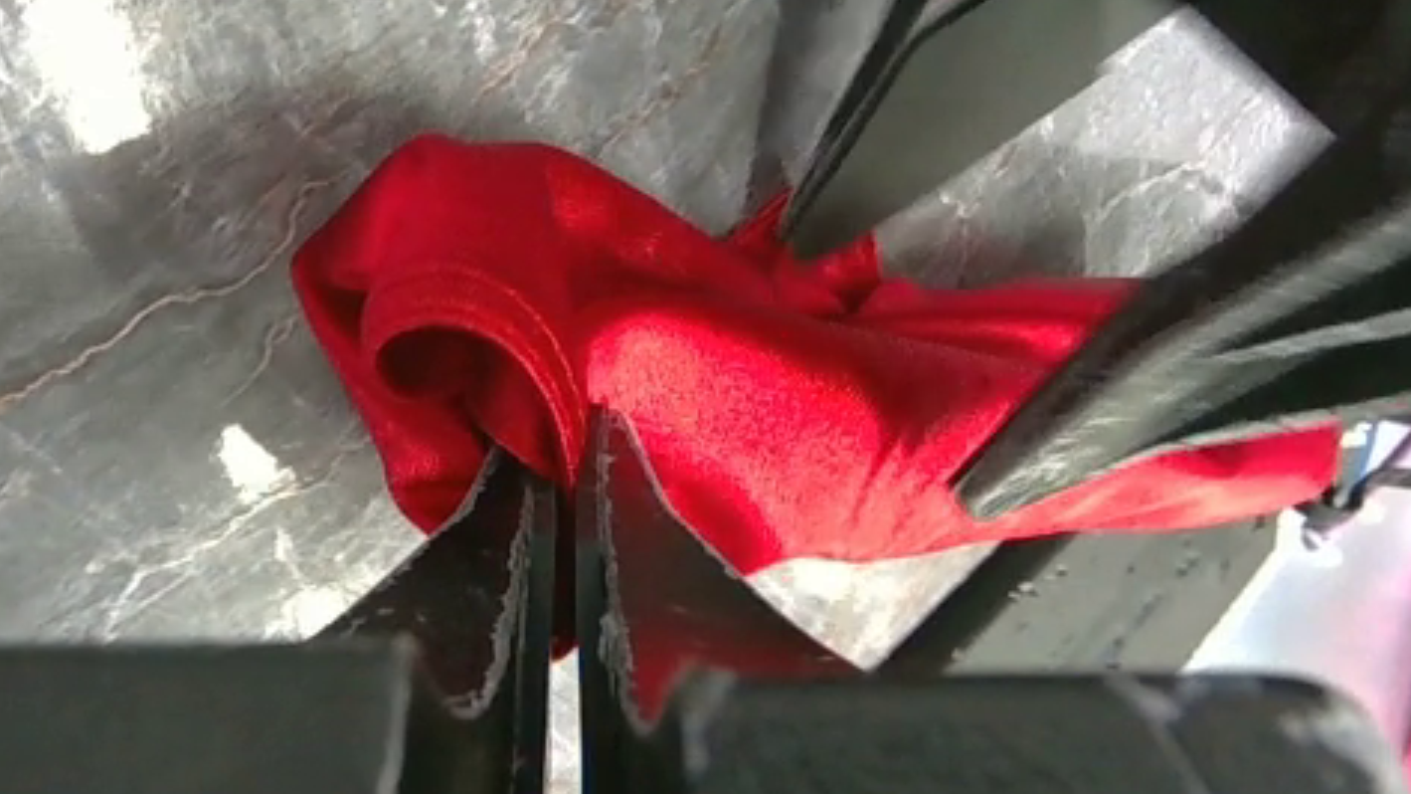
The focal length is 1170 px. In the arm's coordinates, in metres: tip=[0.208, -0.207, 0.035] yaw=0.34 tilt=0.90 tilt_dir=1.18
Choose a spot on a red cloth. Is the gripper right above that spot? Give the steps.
Red cloth: at (496, 291)
Where the gripper would land: (443, 383)
Offset right in the picture: about -0.014 m (measured in the arm's xy plane; from this camera angle, the point appears right of the landing spot)
Offset up in the picture: about 0.023 m
Picture right, in the arm's axes = (cos(yaw), sin(yaw)) = (cos(0.34), sin(0.34)) = (0.943, 0.333)
Picture up, in the arm's axes = (-sin(yaw), cos(yaw)) = (-0.333, 0.943)
Move = offset right * picture right + offset up * picture up = -0.014 * (0.943, 0.333) + 0.023 * (-0.333, 0.943) = (-0.021, 0.017) m
Goal = tip + move = (0.208, -0.207) + (-0.021, 0.017) = (0.187, -0.190) m
Length of the move = sqrt((-0.021)^2 + 0.017^2) = 0.027 m
Lined up (within 0.02 m)? 0.027 >= 0.02, so no
